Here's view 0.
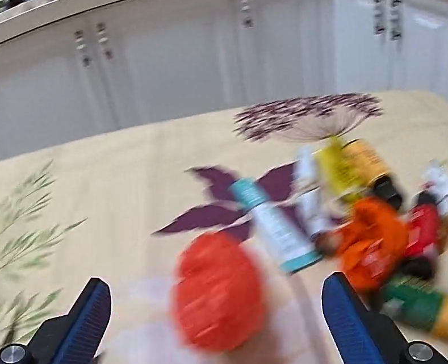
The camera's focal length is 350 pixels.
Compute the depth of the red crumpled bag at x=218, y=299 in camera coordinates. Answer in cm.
Estimated at 13.2 cm.

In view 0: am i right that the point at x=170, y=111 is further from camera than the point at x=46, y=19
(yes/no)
Yes.

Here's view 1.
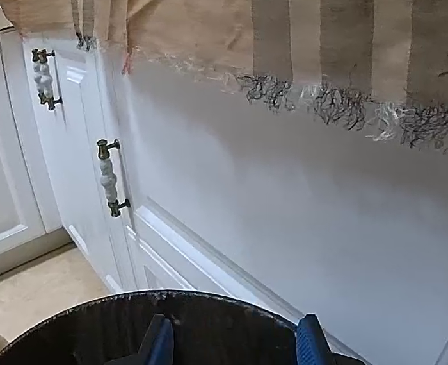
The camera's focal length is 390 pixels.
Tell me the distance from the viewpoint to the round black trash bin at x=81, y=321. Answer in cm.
Estimated at 28.6 cm.

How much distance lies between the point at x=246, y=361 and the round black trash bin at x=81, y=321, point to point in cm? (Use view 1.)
Straight line: 13.5 cm.

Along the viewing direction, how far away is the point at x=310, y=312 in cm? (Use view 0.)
Somewhere near 18.9 cm.

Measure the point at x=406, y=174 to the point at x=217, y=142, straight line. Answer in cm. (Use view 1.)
roughly 17.6 cm

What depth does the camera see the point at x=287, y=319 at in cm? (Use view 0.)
18.8 cm or so.

